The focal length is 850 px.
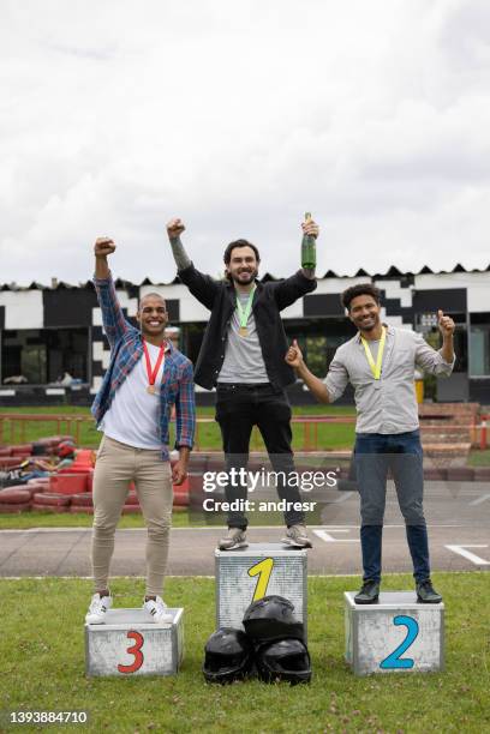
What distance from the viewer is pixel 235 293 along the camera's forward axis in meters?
5.45

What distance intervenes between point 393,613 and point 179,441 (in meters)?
1.67

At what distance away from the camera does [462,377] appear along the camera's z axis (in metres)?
26.4

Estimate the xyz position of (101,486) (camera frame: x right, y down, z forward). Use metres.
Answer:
(-0.85, 0.71, 5.05)

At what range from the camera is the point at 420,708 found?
4543 mm

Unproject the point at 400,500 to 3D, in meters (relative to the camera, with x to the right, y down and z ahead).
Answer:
(0.95, 0.81, 5.18)

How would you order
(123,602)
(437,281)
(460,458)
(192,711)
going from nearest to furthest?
(192,711), (123,602), (460,458), (437,281)

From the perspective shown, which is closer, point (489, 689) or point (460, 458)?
point (489, 689)

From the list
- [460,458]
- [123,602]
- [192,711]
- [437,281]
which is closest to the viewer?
[192,711]

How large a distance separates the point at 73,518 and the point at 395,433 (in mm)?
7806

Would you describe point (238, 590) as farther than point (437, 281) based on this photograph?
No

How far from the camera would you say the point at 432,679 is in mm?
5000

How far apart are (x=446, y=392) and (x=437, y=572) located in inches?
734

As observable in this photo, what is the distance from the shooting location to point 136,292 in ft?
91.3

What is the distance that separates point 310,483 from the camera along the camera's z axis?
5504 millimetres

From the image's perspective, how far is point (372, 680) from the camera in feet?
16.4

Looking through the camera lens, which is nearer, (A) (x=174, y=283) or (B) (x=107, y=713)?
(B) (x=107, y=713)

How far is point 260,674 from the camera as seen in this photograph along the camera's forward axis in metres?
5.02

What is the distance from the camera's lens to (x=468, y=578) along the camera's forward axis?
25.7 feet

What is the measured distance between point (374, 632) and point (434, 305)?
860 inches

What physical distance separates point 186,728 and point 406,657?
1.51m

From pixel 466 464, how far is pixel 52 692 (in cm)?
1363

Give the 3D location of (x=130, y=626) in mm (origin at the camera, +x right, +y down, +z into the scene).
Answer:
(-692, 1569, 5137)
